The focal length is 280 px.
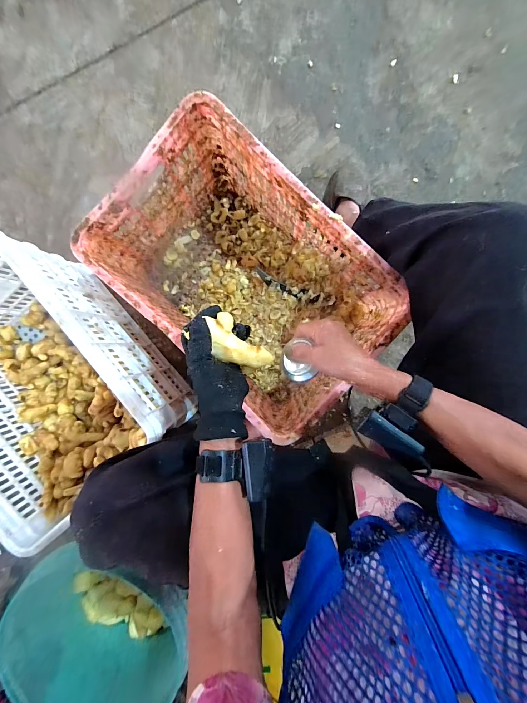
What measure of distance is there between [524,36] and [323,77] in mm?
501

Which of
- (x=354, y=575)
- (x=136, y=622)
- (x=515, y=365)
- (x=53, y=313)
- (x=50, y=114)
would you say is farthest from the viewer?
(x=50, y=114)

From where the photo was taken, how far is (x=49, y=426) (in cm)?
65.8

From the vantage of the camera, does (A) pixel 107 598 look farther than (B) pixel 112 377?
Yes

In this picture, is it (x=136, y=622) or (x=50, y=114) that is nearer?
(x=136, y=622)

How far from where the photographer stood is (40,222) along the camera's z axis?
29.78 inches

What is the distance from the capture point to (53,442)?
2.087 feet

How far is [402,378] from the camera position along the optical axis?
0.315 m

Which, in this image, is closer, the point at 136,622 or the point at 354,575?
the point at 354,575

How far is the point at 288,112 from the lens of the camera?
72.1 centimetres

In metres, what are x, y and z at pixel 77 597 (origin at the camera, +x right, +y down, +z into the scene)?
(-0.381, 0.503, 0.579)

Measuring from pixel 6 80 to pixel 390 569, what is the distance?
1.283 meters

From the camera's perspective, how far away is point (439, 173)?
717 millimetres

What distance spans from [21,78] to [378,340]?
1116 mm

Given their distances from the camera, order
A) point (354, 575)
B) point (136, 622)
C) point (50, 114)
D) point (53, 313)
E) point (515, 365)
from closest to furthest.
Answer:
point (354, 575) → point (515, 365) → point (53, 313) → point (136, 622) → point (50, 114)

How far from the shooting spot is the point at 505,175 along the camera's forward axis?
0.707m

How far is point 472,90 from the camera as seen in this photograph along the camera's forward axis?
0.707 m

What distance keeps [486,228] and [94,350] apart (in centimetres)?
60.3

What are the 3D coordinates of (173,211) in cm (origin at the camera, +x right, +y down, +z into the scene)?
(-20.0, -31.1, 63.0)

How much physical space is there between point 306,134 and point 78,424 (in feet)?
2.935

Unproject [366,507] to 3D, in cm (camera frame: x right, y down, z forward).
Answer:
(12.3, 18.6, 33.7)

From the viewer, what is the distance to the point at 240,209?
2.361 ft

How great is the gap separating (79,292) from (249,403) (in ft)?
1.518
